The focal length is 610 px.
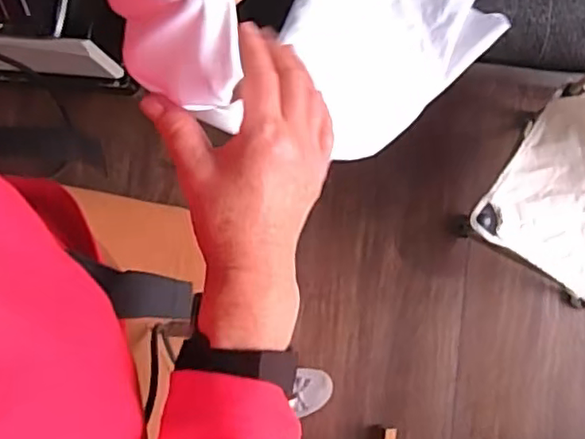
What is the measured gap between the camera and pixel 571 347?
3.817ft

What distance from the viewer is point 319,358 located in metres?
1.225

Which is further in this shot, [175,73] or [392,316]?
[392,316]

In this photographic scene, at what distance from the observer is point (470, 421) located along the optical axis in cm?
114.6

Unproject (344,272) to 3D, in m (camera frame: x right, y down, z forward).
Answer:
(0.108, 0.100, 1.213)

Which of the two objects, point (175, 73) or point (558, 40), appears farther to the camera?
point (558, 40)

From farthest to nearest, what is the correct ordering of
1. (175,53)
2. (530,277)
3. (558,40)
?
(530,277) > (558,40) > (175,53)

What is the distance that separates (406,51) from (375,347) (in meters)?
0.609

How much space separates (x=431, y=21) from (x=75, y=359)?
0.738 metres

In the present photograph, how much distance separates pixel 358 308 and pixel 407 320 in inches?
3.90

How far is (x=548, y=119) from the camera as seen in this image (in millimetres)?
986

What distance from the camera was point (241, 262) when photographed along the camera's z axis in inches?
13.53

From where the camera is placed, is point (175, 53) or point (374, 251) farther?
point (374, 251)

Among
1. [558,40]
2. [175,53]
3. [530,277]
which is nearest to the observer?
[175,53]

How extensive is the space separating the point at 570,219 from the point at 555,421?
40.5 cm

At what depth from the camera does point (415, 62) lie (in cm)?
85.0

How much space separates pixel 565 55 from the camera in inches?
33.57

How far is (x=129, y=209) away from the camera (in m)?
0.797

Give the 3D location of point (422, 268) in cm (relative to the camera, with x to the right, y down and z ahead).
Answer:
(26.1, 9.4, 119.4)

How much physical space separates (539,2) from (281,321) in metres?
0.729

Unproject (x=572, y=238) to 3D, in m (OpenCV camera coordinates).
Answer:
(0.481, 0.033, 0.993)

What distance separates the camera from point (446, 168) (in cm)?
119.4

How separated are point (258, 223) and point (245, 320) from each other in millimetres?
52
